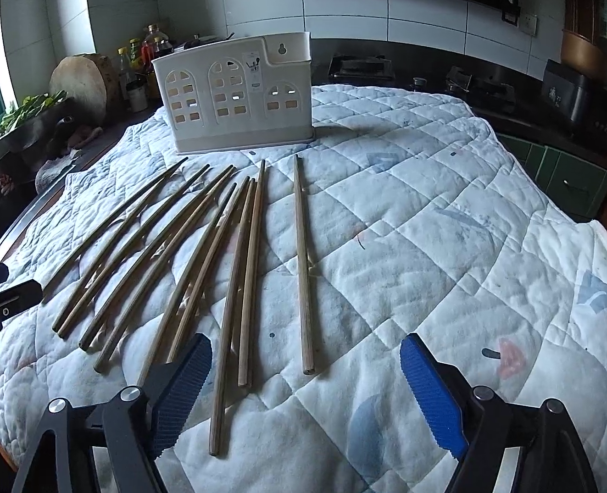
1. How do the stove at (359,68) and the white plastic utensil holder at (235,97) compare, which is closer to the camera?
white plastic utensil holder
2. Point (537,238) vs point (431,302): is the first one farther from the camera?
yes
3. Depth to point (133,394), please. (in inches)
2.4
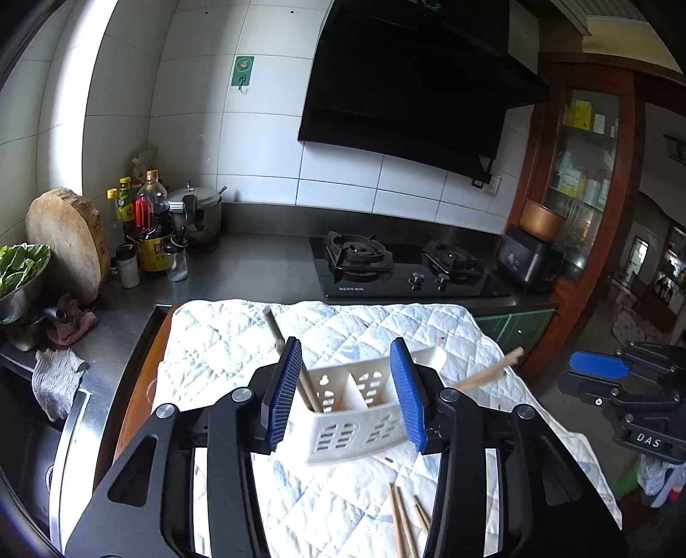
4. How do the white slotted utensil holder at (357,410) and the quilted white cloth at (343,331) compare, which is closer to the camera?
white slotted utensil holder
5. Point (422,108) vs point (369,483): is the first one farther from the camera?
yes
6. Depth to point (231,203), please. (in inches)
36.2
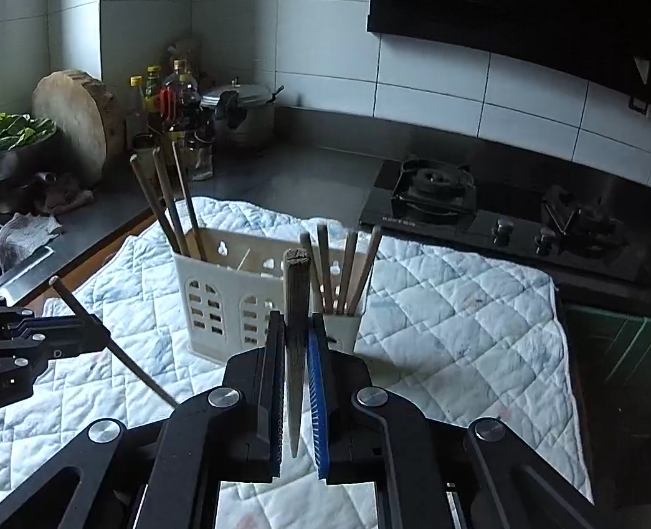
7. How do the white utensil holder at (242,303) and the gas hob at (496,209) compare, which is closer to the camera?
white utensil holder
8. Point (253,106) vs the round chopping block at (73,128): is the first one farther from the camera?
yes
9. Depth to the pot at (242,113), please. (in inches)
37.3
